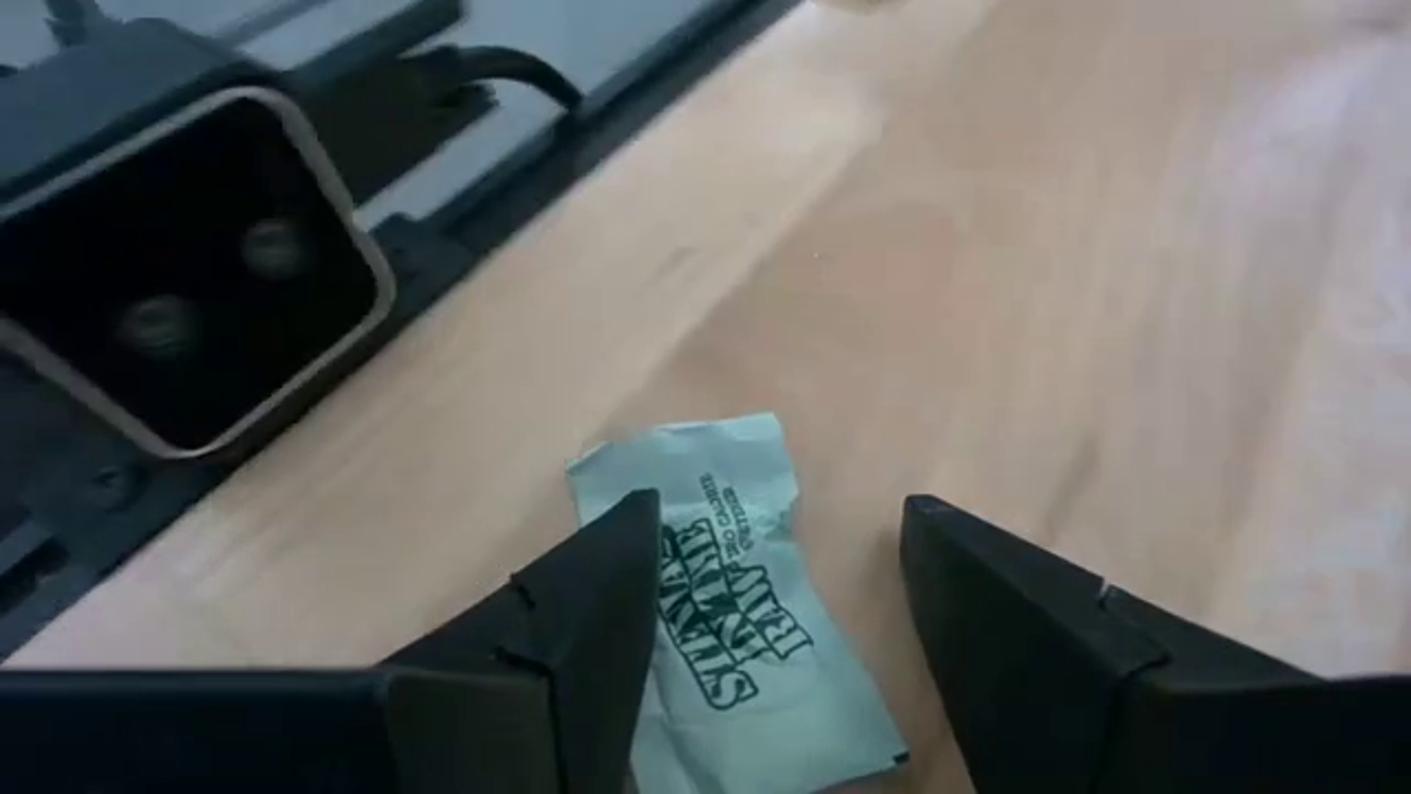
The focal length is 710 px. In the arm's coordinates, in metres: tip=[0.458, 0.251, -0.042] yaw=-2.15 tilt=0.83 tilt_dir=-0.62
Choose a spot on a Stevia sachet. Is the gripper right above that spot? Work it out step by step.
Stevia sachet: pixel (739, 594)
Where the gripper would land: (776, 527)
Gap right in the picture ≈ -0.006 m
Gap up in the picture ≈ -0.011 m
Picture right, in the arm's axes = (cos(yaw), sin(yaw)) = (cos(-2.15), sin(-2.15)) = (-0.547, -0.837)
Picture up, in the arm's axes = (-sin(yaw), cos(yaw)) = (0.837, -0.547)
Move = gap right × picture right + gap up × picture up = -0.006 × (-0.547, -0.837) + (-0.011) × (0.837, -0.547) = (-0.006, 0.011) m
Target = tip + move = (0.458, 0.251) + (-0.006, 0.011) = (0.452, 0.262) m
Distance to move = √((-0.006)² + 0.011²) = 0.013 m
Lined up (within 0.02 m)? 0.013 < 0.02, so yes
